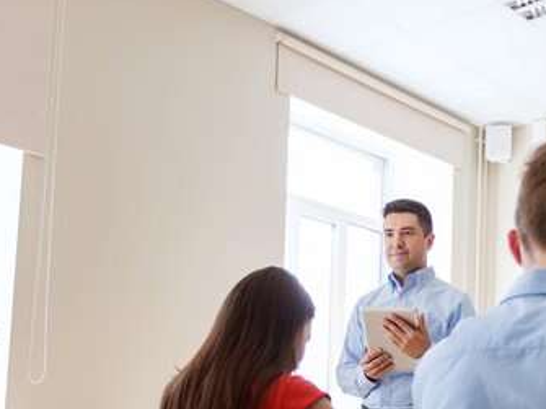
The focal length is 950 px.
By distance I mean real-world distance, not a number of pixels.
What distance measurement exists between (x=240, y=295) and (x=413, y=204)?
5.71 ft

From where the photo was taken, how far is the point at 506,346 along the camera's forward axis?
1390 mm

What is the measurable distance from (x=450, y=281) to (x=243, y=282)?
423 cm

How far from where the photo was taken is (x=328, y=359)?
591cm

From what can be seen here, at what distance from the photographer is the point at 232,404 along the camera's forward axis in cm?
195

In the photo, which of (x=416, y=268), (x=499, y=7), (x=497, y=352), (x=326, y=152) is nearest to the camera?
(x=497, y=352)

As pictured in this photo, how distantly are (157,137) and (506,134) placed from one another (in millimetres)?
2817

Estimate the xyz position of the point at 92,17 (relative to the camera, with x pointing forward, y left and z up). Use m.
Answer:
(4.17, 0.76, 0.79)

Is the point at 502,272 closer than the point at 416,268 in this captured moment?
No

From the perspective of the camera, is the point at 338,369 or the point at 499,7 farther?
the point at 499,7

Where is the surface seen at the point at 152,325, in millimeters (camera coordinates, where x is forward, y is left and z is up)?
(4299, 534, -540)

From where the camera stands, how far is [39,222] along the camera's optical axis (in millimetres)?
3880

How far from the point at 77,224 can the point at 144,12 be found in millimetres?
1039

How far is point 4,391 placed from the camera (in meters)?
3.72

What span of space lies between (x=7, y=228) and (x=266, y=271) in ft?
6.49

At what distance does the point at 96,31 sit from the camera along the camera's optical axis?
418 centimetres

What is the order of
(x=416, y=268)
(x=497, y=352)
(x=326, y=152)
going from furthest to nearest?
1. (x=326, y=152)
2. (x=416, y=268)
3. (x=497, y=352)

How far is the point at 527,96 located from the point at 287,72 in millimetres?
1673

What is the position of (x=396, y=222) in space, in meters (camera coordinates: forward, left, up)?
(3.73, -0.49, -0.07)

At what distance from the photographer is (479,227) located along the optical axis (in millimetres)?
6318

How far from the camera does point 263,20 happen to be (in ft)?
16.2

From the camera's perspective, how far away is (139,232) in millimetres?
4265

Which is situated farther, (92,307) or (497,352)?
(92,307)
